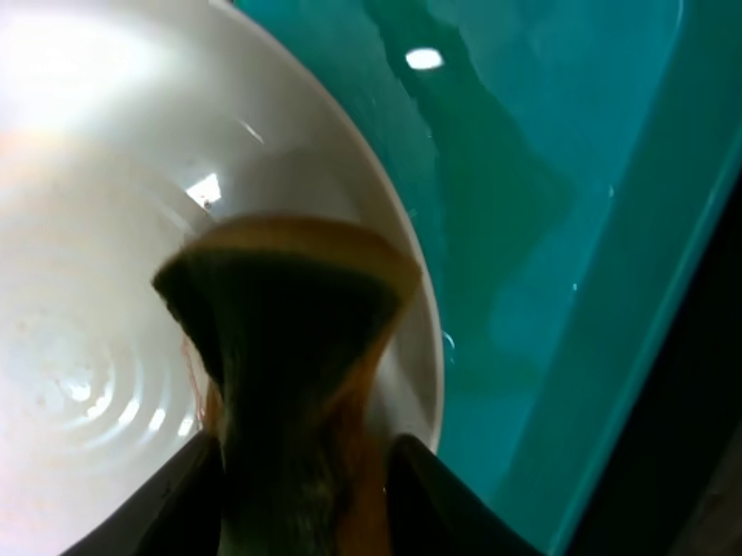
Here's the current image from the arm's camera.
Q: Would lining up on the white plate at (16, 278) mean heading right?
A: no
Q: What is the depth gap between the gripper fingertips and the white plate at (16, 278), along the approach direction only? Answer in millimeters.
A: The white plate at (16, 278): 38 millimeters.
